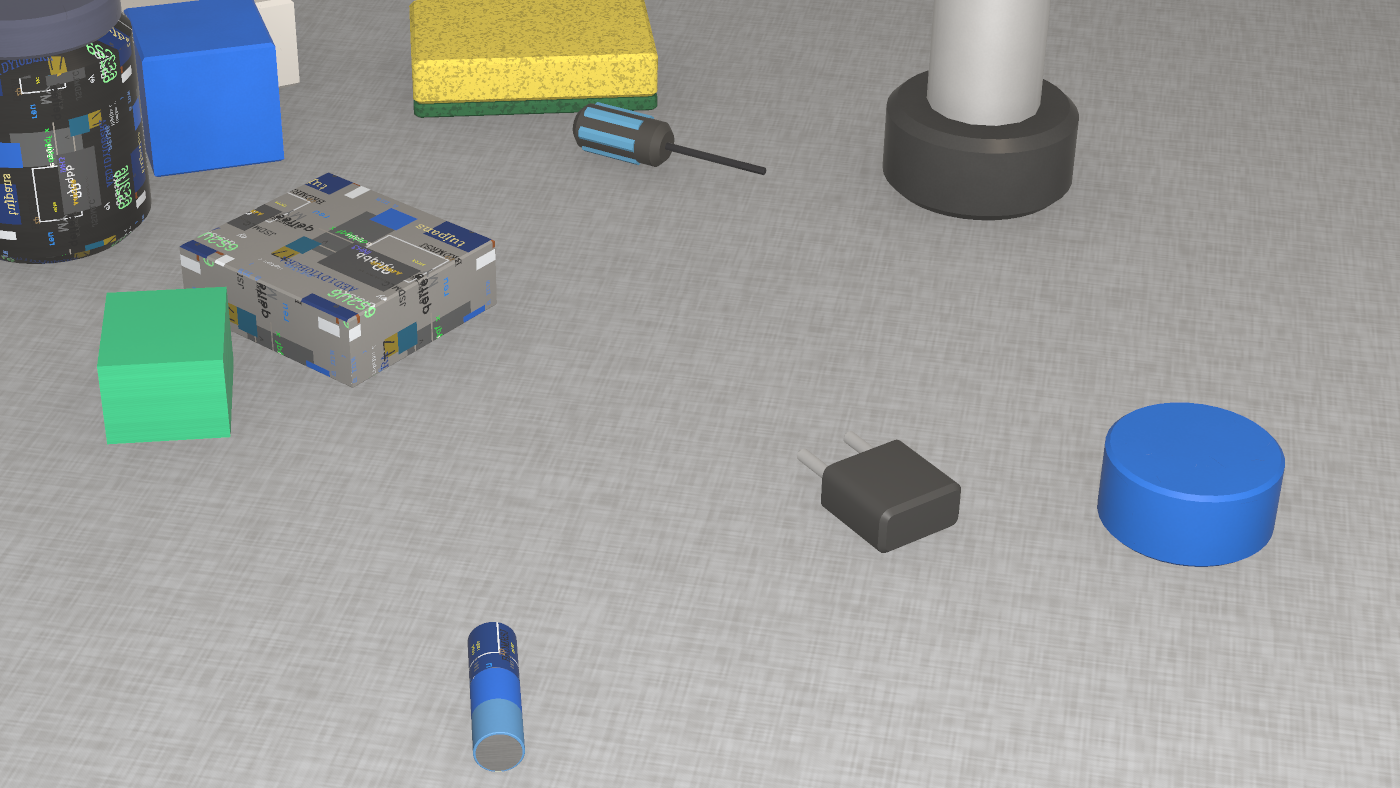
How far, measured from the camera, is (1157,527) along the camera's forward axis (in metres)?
0.76

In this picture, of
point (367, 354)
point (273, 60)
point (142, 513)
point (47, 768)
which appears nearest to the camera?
point (47, 768)

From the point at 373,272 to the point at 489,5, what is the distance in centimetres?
23.9

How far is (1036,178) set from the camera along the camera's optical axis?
95.0cm

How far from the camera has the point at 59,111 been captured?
881 mm

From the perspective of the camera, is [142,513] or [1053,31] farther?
[1053,31]

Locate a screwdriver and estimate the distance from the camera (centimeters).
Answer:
(636,138), 98.1 centimeters

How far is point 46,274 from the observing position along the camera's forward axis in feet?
2.98

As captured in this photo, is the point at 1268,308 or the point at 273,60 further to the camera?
the point at 273,60

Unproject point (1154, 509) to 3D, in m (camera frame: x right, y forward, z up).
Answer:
(0.140, 0.760, -0.036)

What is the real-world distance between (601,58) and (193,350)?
27.6 cm

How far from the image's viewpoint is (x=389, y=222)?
2.922ft

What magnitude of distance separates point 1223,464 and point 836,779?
0.17m

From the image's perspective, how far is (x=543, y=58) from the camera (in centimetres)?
101.8

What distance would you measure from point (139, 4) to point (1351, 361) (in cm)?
50.7

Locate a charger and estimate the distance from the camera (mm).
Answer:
[886,493], 769 mm

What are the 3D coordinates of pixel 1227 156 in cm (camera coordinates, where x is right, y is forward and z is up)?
(21.6, 101.0, 9.7)

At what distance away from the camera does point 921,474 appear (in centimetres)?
77.8

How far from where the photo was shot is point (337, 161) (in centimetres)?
99.1
